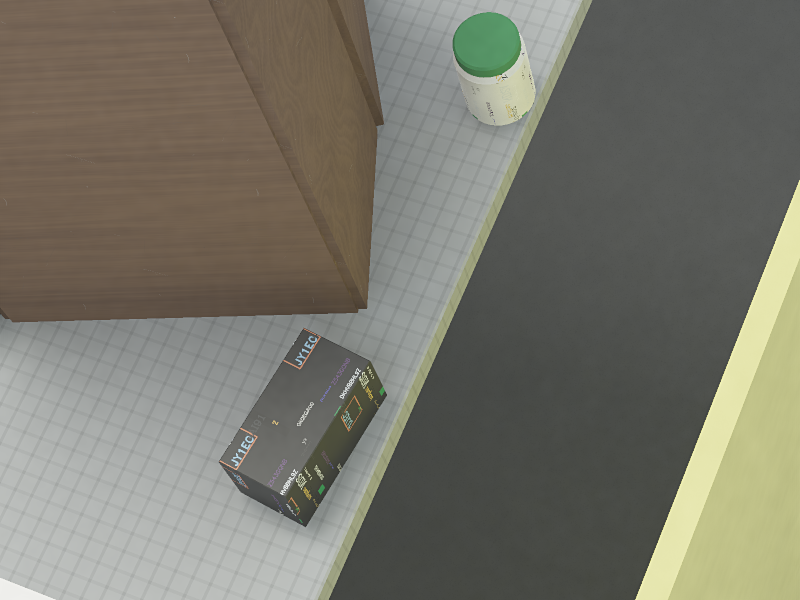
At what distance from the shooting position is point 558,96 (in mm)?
2928

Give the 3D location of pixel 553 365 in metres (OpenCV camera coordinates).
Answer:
(0.194, 0.083, 2.770)

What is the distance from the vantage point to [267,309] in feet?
5.944

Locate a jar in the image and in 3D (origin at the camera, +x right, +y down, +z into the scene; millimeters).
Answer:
(493, 68), at (76, -187, 1772)

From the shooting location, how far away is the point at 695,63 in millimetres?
2912

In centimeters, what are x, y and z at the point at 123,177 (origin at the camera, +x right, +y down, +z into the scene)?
(-20.2, -9.0, 160.3)

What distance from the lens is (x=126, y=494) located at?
1779 mm

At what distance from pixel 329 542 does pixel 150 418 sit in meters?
0.191

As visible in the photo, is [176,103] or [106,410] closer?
[176,103]

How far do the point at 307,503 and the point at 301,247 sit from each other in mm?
202

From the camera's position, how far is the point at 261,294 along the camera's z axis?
1.784 metres

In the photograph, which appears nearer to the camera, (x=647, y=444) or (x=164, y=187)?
(x=164, y=187)

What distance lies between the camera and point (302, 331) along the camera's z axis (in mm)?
1729

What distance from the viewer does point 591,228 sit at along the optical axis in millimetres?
2840

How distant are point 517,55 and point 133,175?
0.359m

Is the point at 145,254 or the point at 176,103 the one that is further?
the point at 145,254

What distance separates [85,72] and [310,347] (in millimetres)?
350

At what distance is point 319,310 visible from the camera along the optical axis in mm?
1809
